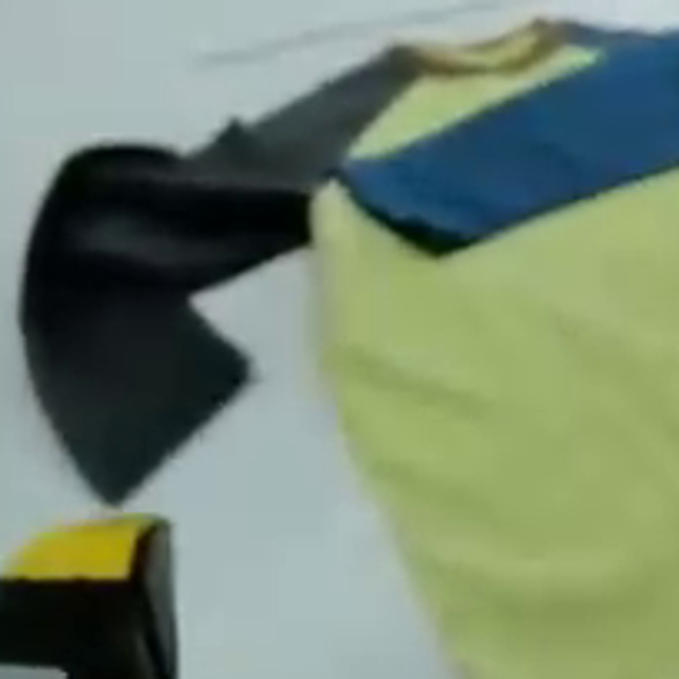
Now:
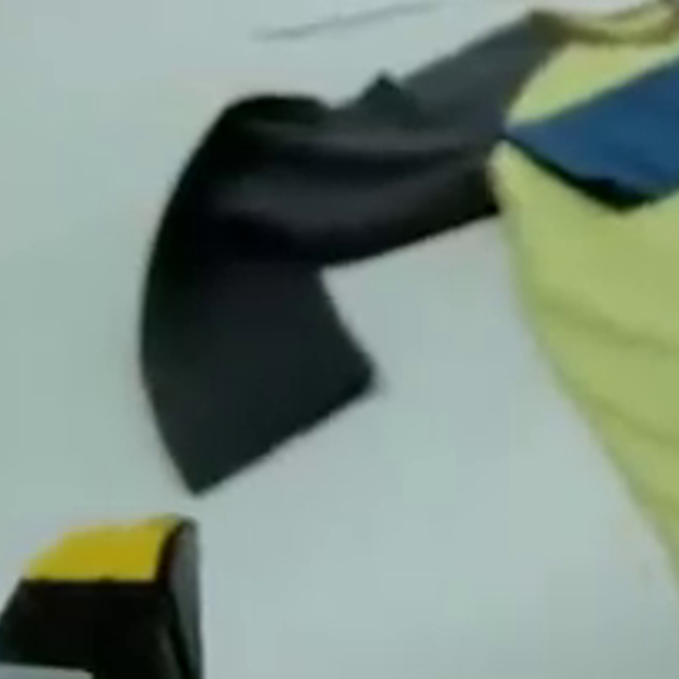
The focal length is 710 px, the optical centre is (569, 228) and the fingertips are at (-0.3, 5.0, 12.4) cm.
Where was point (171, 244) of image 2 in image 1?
[38, 283]
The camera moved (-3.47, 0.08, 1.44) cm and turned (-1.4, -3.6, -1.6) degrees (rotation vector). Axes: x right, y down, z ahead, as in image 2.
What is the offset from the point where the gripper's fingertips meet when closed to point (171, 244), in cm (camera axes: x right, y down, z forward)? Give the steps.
Match in image 1: (38, 283)
Lens distortion: too large to triangulate
Depth ≈ 27.8 cm
Right of the camera ≈ -17.6 cm
Down from the camera ≈ 0.7 cm
From the fingertips = (right, down, depth) - fingertips = (-17.6, 0.7, 27.8) - (-0.3, 5.0, 12.4) = (-17.3, -4.3, 15.4) cm
Would closing now pinch that exact spot? no
